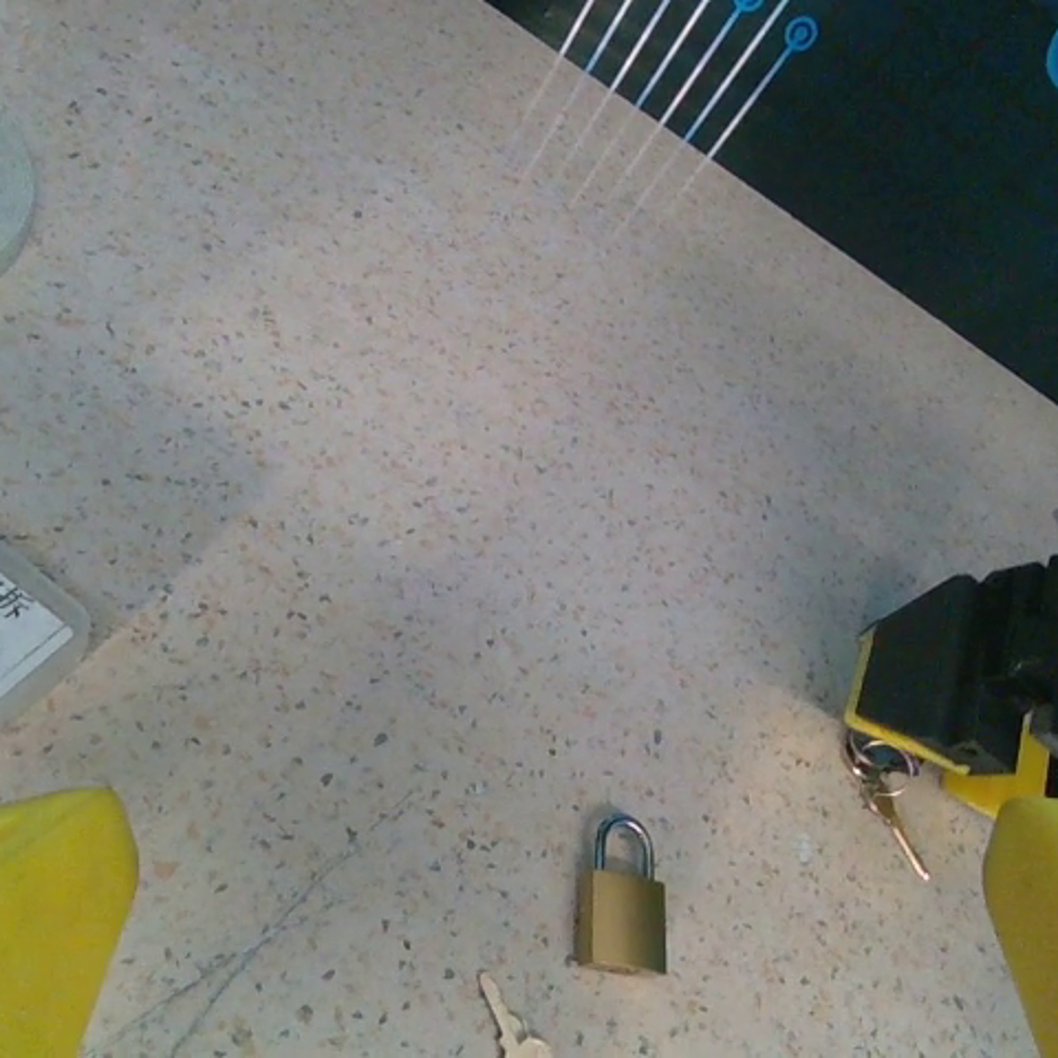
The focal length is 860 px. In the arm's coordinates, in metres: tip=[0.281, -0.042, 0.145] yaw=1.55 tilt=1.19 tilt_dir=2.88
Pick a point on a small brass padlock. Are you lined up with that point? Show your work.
Small brass padlock: at (622, 913)
Where the gripper would land if it went straight down: (244, 1003)
Error right in the image ≈ 0.093 m
Error up in the image ≈ 0.029 m
Image right, in the arm's axes = (cos(yaw), sin(yaw)) = (cos(1.55), sin(1.55)) = (0.021, 1.000)
Image up, in the arm's axes = (-sin(yaw), cos(yaw)) = (-1.000, 0.021)
Move = error right × image right + error up × image up = 0.093 × (0.021, 1.000) + 0.029 × (-1.000, 0.021) = (-0.027, 0.094) m
Target = tip + move = (0.281, -0.042) + (-0.027, 0.094) = (0.254, 0.052) m
Length of the move = √((-0.027)² + 0.094²) = 0.098 m
Lined up (within 0.02 m)? 0.098 ≥ 0.02, so no
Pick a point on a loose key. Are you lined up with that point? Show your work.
Loose key: at (505, 1021)
Where the gripper would land if it went straight down: (244, 1003)
Error right in the image ≈ 0.064 m
Error up in the image ≈ 0.001 m
Image right, in the arm's axes = (cos(yaw), sin(yaw)) = (cos(1.55), sin(1.55)) = (0.021, 1.000)
Image up, in the arm's axes = (-sin(yaw), cos(yaw)) = (-1.000, 0.021)
Move = error right × image right + error up × image up = 0.064 × (0.021, 1.000) + 0.001 × (-1.000, 0.021) = (0.000, 0.064) m
Target = tip + move = (0.281, -0.042) + (0.000, 0.064) = (0.281, 0.022) m
Length of the move = √(0.000² + 0.064²) = 0.064 m
Lined up (within 0.02 m)? 0.064 ≥ 0.02, so no
